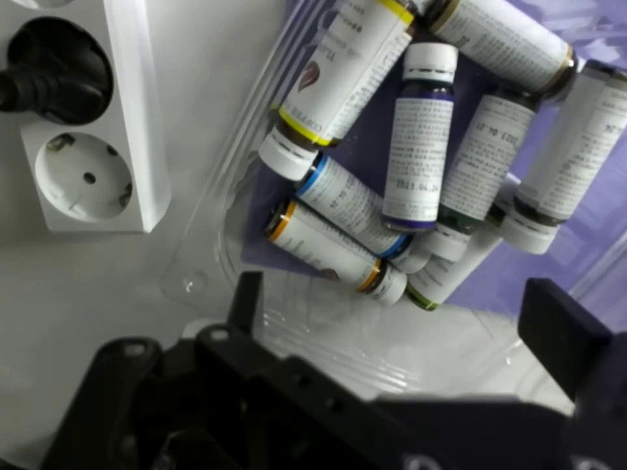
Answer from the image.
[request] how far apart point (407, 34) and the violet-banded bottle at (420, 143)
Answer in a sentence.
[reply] The distance is about 4.2 cm.
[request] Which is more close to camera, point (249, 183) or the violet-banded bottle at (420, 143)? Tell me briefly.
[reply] Should be the violet-banded bottle at (420, 143).
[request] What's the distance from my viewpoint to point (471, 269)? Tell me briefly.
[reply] Roughly 23.9 cm from the viewpoint.
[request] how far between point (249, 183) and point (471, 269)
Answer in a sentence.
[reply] I'd say 11.9 cm.
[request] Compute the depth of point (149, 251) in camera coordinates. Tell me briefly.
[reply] Depth: 26.1 cm.
